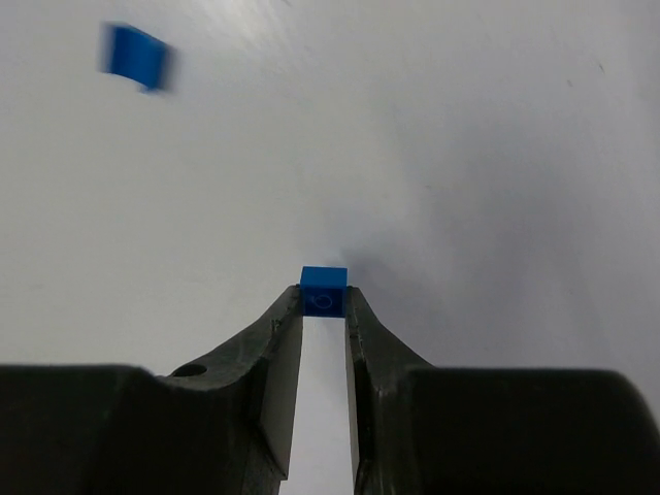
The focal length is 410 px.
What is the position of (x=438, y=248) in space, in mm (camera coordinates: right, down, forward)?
(37, 1, 148)

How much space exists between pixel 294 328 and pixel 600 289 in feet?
0.36

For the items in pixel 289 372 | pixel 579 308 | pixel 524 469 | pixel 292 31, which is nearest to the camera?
pixel 524 469

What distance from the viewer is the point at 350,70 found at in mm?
124

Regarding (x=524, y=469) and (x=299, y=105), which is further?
(x=299, y=105)

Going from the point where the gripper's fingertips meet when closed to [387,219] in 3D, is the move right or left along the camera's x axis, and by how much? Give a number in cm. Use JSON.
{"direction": "right", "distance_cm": 2.3}

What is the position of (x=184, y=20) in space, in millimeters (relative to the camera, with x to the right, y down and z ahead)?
(-49, -71, 127)

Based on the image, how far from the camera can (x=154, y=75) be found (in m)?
0.14

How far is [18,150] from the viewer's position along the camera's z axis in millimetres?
168

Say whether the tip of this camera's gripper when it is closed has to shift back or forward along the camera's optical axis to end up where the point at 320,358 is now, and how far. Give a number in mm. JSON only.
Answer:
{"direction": "forward", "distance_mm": 40}

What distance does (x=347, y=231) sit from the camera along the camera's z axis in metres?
0.15

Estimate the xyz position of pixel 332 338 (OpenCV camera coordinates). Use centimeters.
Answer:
(-0.3, 4.2, 18.1)

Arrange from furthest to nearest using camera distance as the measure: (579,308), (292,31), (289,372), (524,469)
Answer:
(579,308) → (292,31) → (289,372) → (524,469)

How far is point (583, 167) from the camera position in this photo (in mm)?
123

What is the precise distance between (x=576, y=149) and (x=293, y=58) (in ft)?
0.30

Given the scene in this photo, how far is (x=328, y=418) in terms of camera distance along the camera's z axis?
0.21 metres

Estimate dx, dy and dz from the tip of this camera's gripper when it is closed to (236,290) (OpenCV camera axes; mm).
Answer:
(-40, 1, 30)

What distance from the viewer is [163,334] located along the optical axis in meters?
0.21

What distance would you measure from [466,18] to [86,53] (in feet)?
0.42

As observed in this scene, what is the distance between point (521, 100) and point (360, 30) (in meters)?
0.05

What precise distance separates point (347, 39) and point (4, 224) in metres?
0.18

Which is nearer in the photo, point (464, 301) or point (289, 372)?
point (289, 372)

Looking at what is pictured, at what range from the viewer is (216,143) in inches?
5.76

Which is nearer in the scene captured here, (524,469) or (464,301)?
(524,469)

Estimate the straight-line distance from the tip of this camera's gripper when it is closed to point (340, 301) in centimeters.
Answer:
1.1

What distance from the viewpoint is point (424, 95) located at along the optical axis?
0.12m
